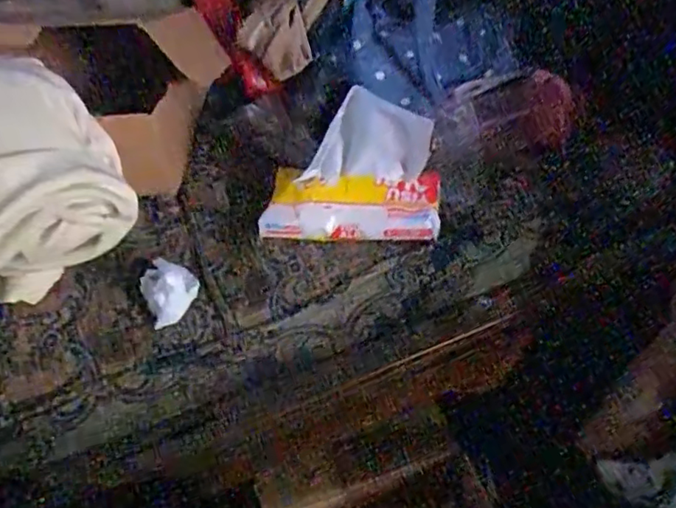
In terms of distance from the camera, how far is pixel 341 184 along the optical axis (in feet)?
1.874

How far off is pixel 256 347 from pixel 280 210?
13.7cm

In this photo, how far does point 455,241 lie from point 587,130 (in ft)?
0.611

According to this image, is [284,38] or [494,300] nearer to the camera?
[494,300]

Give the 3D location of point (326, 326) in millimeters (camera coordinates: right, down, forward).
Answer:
(-11, 68, 548)

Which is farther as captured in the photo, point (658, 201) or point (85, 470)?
point (658, 201)

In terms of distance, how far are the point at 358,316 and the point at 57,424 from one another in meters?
0.270

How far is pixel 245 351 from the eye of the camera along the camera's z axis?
1.722 ft

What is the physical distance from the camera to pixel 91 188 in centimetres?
49.9

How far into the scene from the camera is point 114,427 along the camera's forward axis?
0.503 m

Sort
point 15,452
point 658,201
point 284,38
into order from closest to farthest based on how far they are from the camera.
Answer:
point 15,452 → point 658,201 → point 284,38

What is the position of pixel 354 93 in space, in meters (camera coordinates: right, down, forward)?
(0.015, -0.148, 0.538)

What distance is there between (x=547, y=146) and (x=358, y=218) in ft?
0.719

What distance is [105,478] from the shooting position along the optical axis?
19.89 inches

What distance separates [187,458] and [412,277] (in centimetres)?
26.4

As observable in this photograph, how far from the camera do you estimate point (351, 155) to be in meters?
0.590

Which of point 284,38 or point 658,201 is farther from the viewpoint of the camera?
point 284,38

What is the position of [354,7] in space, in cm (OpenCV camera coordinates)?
(1.9, -28.0, 66.3)

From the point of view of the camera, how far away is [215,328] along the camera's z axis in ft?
1.733

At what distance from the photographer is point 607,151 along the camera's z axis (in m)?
0.579

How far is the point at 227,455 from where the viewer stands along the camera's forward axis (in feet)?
1.740

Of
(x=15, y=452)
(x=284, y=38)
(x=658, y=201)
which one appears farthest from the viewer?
(x=284, y=38)

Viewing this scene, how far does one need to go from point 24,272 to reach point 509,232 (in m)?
0.464
